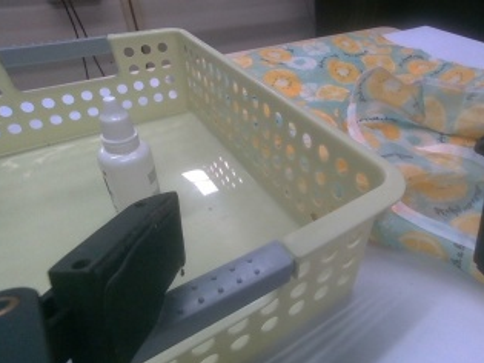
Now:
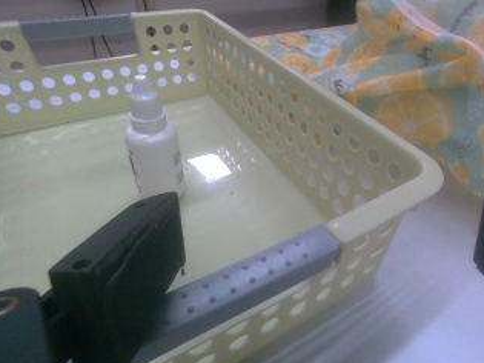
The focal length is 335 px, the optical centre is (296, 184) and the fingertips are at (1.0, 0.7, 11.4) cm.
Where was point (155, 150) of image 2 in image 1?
[129, 169]
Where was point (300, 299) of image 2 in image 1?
[270, 314]
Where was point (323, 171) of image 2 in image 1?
[298, 183]
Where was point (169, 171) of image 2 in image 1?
[145, 189]
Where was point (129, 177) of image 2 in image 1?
[106, 197]
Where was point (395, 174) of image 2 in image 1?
[362, 183]
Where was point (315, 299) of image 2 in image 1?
[288, 313]
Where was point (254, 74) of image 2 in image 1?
[229, 90]
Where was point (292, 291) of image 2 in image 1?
[258, 307]
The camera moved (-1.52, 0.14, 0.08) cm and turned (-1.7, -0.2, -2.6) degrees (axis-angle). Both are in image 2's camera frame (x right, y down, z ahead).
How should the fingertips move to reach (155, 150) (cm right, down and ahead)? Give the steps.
In image 1: (129, 169)
Lens distortion: small
Without the rotation = (129, 169) rotated by (1.7, 0.2, 2.6) degrees = (131, 152)
Shift in x = 131 − 155 = -24 px
Pixels from centre = 131 − 296 = -165 px
Depth = (focal length × move right − pixels from centre × move ahead) ÷ shift = (335 × (-1.52) − (-165) × 0.08) ÷ (-24) = (-509.2 − (-13.2)) ÷ (-24) = -496 ÷ (-24) = 20.7 cm
Right of the camera = (x − centre x) × depth ÷ focal length = (155 − 296) × 20.7 ÷ 335 = -8.7 cm
Down from the camera = (y − centre y) × depth ÷ focal length = (150 − 184) × 20.7 ÷ 335 = -2.1 cm
Offset = (right, down, depth) − fingertips = (-8.7, -2.1, 20.7) − (1.0, 0.7, 11.4) = (-9.7, -2.8, 9.3) cm
Between the fingers? no
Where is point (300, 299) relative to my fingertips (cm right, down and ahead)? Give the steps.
In image 1: (270, 314)
Lens distortion: small
Without the rotation = (270, 314) rotated by (1.7, 0.2, 2.6) degrees = (266, 301)
Shift in x = 266 − 300 = -34 px
Pixels from centre = 266 − 296 = -30 px
Depth = (focal length × move right − pixels from centre × move ahead) ÷ shift = (335 × (-1.52) − (-30) × 0.08) ÷ (-34) = (-509.2 − (-2.4)) ÷ (-34) = -506.8 ÷ (-34) = 14.9 cm
Right of the camera = (x − centre x) × depth ÷ focal length = (300 − 296) × 14.9 ÷ 335 = 0.2 cm
Down from the camera = (y − centre y) × depth ÷ focal length = (299 − 184) × 14.9 ÷ 335 = 5.1 cm
Offset = (right, down, depth) − fingertips = (0.2, 5.1, 14.9) − (1.0, 0.7, 11.4) = (-0.8, 4.4, 3.5) cm
Between the fingers? no
